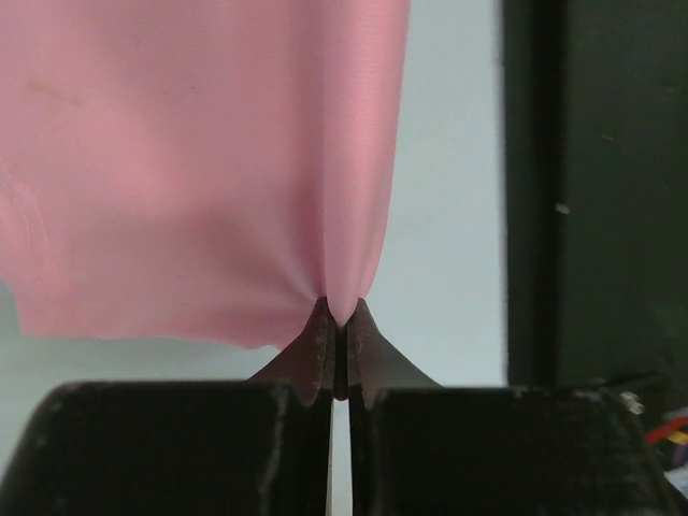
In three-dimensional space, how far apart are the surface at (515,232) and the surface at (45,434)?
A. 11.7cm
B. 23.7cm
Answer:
B. 23.7cm
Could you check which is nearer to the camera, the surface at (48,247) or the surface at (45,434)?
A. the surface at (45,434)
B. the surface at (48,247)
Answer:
A. the surface at (45,434)
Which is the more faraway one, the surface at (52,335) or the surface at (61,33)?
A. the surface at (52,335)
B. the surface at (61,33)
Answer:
A. the surface at (52,335)
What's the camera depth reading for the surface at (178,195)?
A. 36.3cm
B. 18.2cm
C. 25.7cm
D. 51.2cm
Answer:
B. 18.2cm
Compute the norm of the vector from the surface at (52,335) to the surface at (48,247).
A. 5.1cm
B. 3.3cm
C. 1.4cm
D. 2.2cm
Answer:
A. 5.1cm
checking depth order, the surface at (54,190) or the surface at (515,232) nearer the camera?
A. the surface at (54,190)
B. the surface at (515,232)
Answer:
A. the surface at (54,190)
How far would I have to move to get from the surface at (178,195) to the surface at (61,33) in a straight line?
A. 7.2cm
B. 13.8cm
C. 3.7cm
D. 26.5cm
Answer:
A. 7.2cm
